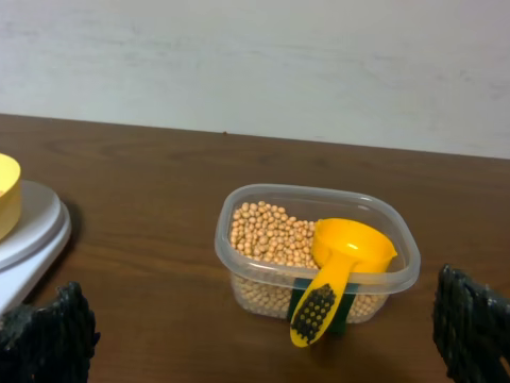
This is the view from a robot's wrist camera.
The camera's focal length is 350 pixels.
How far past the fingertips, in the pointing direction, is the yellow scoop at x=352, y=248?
16.6cm along the approach axis.
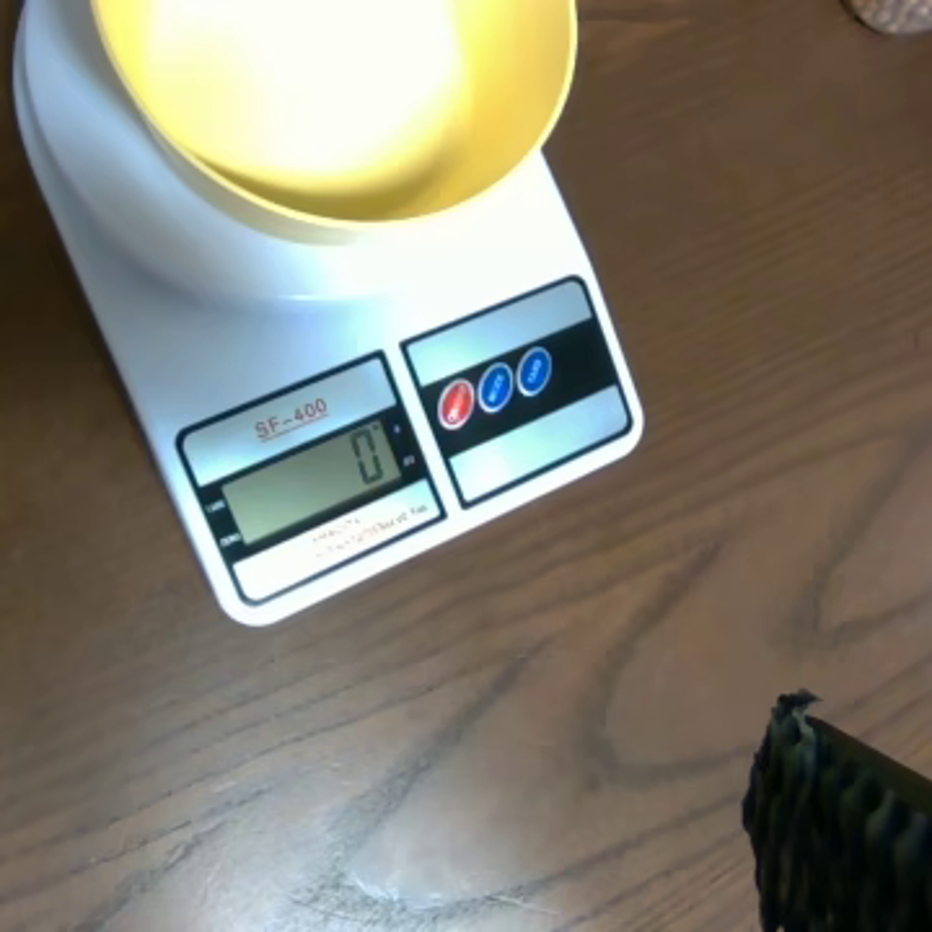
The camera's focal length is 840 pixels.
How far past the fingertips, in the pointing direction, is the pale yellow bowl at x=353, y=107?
18.6cm along the approach axis.
